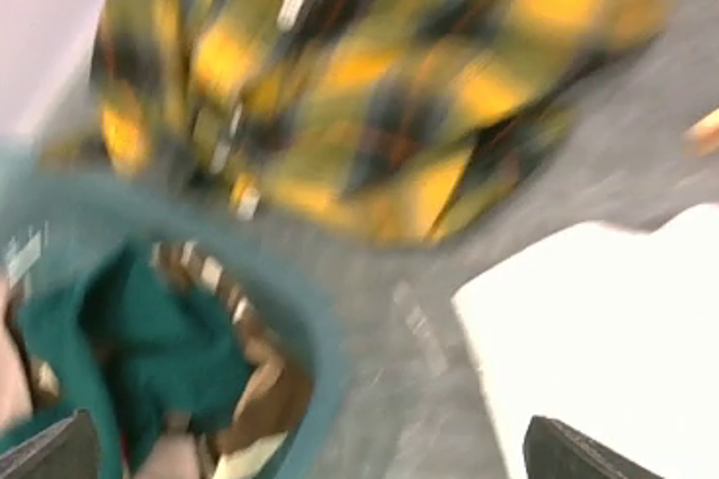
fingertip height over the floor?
31.5 centimeters.
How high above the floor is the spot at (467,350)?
0.0 centimeters.
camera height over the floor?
45.5 centimeters.
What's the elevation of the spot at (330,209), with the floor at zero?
5.7 centimeters.
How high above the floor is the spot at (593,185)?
0.0 centimeters.
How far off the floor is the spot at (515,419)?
4.7 centimeters.
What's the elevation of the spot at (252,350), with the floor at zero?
7.8 centimeters.
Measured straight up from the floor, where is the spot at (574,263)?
2.8 centimeters.
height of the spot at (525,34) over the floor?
4.6 centimeters.
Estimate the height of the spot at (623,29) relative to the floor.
2.2 centimeters.
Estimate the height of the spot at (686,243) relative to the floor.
3.8 centimeters.
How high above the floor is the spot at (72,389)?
9.7 centimeters.
